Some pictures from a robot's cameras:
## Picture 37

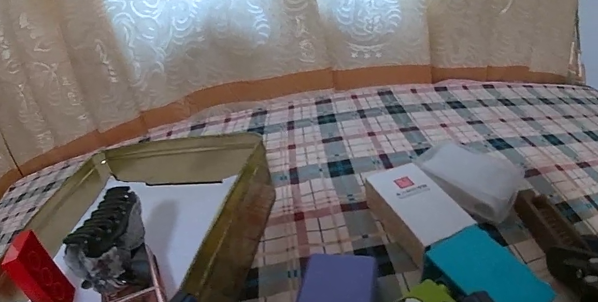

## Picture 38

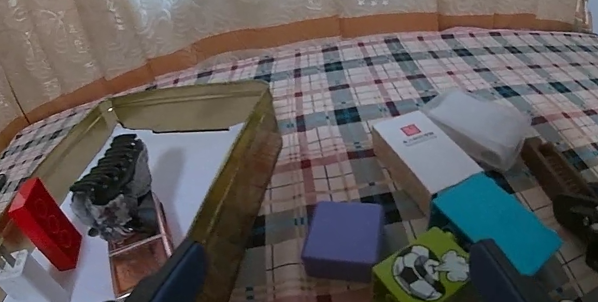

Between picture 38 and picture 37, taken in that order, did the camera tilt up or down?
Up.

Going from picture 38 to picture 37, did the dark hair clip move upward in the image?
No.

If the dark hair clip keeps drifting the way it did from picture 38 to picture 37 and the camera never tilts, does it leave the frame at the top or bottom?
Bottom.

